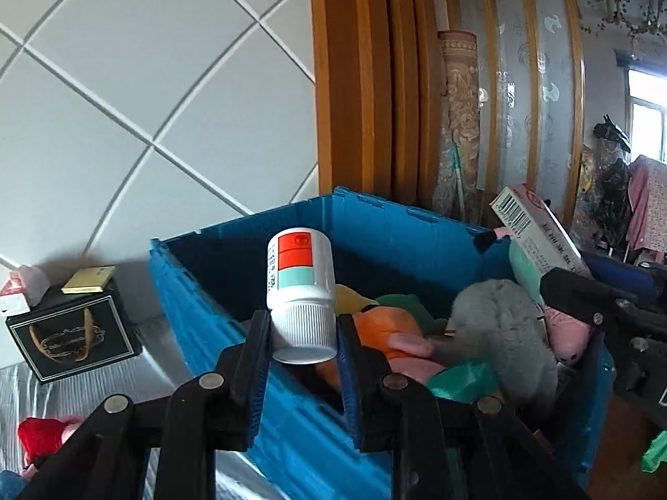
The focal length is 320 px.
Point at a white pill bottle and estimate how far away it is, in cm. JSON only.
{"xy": [299, 253], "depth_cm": 11.6}
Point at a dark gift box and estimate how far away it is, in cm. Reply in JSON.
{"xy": [71, 334], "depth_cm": 50.2}
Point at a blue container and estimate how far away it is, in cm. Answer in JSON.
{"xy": [387, 247], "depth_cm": 56.9}
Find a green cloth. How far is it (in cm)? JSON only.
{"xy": [468, 381], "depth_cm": 18.3}
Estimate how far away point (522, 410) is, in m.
0.193
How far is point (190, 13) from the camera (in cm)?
56.5
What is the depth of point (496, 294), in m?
0.245
